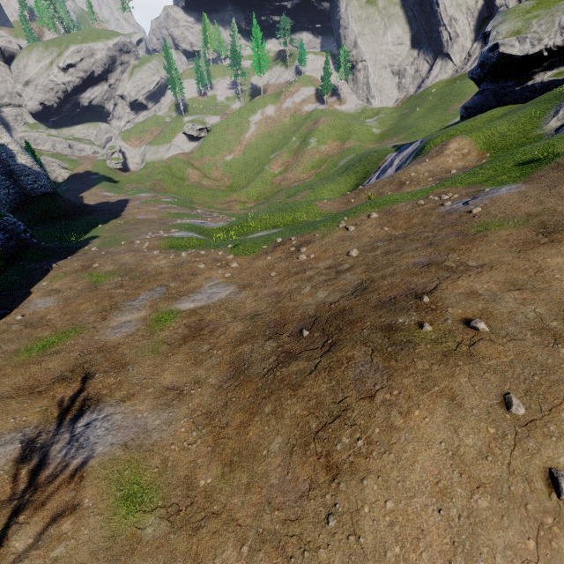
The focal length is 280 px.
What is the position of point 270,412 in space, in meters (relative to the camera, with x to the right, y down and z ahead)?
(-0.21, 2.29, 4.93)

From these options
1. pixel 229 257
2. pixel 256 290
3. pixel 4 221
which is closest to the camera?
pixel 256 290

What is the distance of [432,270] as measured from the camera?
641 centimetres

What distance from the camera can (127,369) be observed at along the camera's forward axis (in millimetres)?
6984

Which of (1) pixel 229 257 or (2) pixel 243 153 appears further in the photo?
(2) pixel 243 153

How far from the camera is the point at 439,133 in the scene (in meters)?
25.7

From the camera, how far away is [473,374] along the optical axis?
3803mm

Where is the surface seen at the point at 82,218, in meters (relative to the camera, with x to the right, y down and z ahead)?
(-20.56, -6.49, 29.05)

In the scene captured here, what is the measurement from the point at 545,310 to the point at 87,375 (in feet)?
31.0

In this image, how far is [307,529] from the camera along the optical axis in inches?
143

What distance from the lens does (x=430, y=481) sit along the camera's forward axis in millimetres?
3367

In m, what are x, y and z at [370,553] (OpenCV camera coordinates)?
(1.02, 3.13, 3.25)

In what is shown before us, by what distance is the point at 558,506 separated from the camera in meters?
2.91

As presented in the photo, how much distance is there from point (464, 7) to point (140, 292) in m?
87.8

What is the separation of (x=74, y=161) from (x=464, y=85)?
85291mm

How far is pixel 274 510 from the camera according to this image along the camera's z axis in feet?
12.9

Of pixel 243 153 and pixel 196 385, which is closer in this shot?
pixel 196 385

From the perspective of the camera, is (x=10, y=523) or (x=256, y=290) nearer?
(x=10, y=523)

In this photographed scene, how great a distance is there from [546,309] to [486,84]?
106 ft

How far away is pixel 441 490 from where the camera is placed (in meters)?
3.30

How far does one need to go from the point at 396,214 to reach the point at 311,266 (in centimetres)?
417

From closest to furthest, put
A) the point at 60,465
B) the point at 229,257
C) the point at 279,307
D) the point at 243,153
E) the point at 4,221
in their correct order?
the point at 60,465
the point at 279,307
the point at 229,257
the point at 4,221
the point at 243,153

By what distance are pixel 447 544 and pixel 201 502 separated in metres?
3.34
